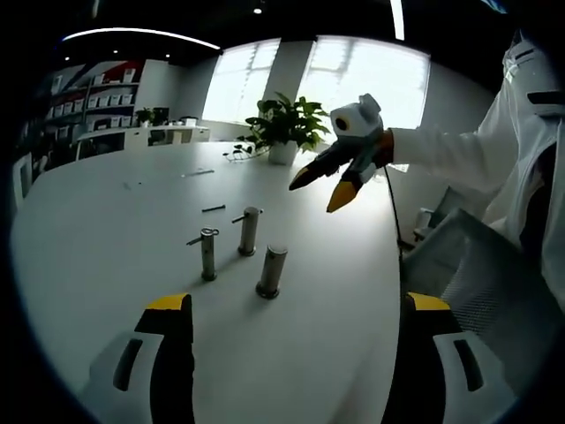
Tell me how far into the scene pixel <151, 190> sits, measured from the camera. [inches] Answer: 13.2
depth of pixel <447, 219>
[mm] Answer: 268
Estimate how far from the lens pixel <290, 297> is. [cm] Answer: 20.4
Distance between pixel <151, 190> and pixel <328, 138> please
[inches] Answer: 95.6
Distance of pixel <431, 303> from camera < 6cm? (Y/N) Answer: N
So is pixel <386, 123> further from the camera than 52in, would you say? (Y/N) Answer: Y
